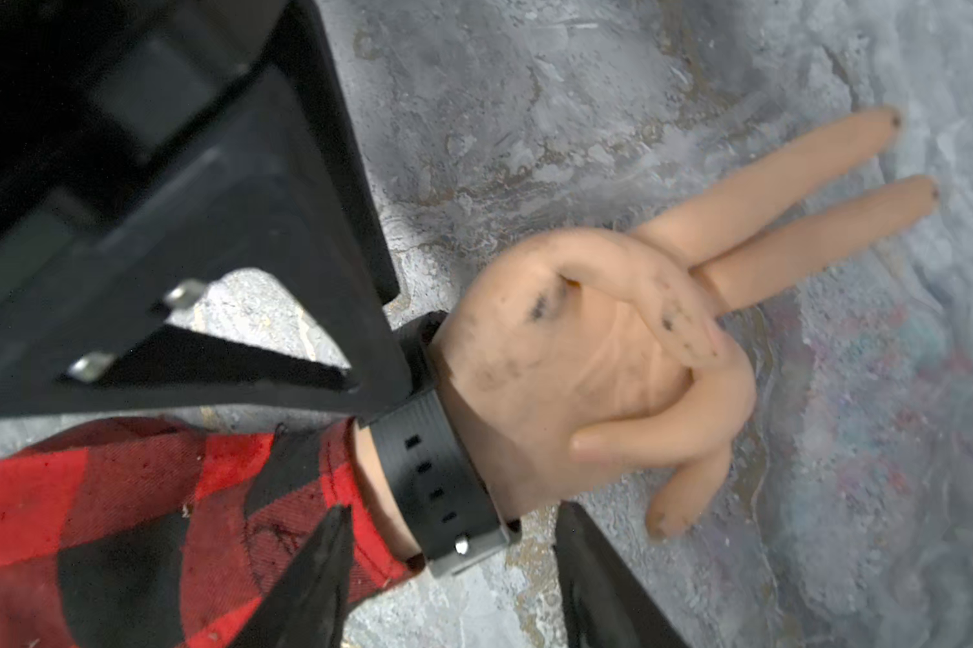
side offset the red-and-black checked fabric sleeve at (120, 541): Left 10.8 centimeters
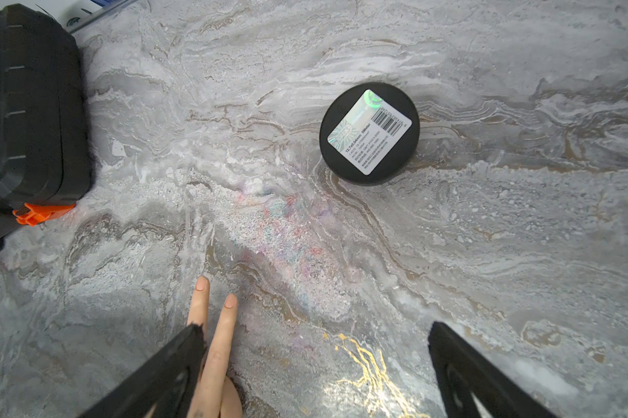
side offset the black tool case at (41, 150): Left 33.8 centimeters
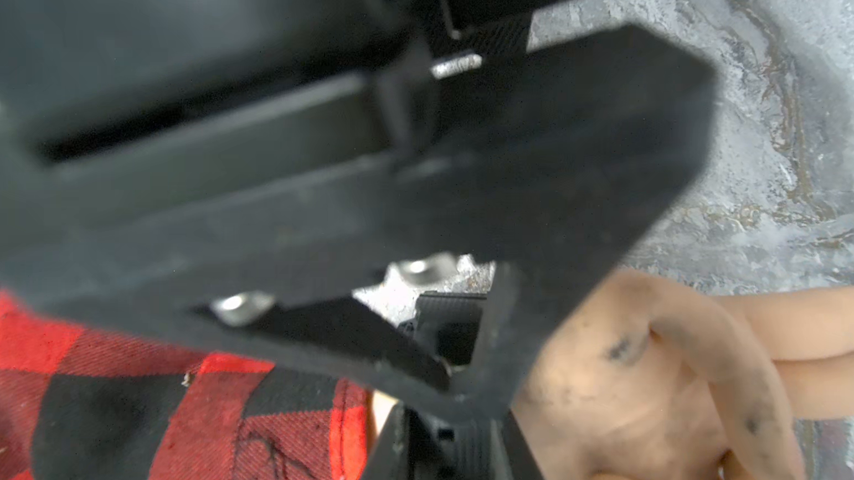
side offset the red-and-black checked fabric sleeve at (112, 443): Left 12.5 centimeters
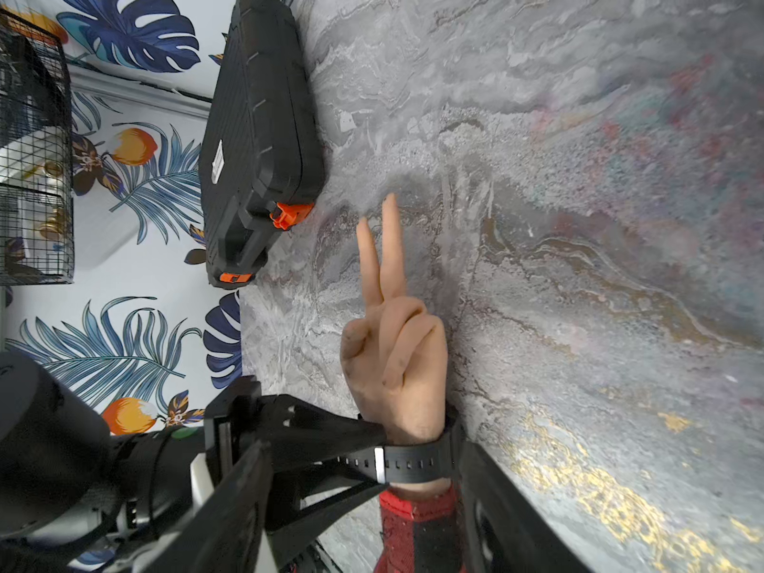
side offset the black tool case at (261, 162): Left 11.8 centimeters
